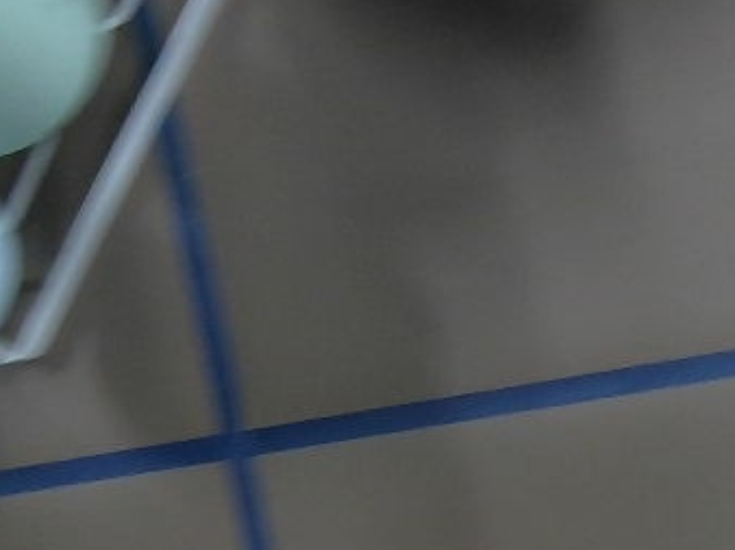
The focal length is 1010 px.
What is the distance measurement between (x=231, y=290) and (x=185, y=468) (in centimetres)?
6.9

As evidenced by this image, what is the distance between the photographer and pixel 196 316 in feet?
1.263

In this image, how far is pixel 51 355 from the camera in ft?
1.295

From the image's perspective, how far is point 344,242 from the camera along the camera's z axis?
14.77 inches

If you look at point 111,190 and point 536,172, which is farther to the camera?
point 111,190

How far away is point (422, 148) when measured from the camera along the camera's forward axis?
0.371 m

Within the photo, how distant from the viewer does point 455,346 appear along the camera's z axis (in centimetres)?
36.5

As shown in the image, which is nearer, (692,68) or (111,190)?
(692,68)

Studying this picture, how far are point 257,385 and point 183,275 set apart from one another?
4.9 cm

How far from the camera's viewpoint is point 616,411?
0.353m

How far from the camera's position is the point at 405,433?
1.205ft

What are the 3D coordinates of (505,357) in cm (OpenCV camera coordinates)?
(5.0, 3.0, 36.1)

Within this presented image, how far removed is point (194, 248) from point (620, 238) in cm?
15.6

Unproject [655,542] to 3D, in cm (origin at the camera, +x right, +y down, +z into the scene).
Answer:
(10.3, 9.6, 34.8)

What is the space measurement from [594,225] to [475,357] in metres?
0.064

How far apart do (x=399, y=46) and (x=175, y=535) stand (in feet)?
0.649

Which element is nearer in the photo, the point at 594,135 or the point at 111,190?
the point at 594,135

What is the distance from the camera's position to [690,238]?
13.80 inches

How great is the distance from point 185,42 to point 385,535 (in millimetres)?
195

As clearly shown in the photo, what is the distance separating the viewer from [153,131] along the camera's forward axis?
0.391 metres

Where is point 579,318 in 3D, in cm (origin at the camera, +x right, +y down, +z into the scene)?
(7.6, 1.5, 35.7)
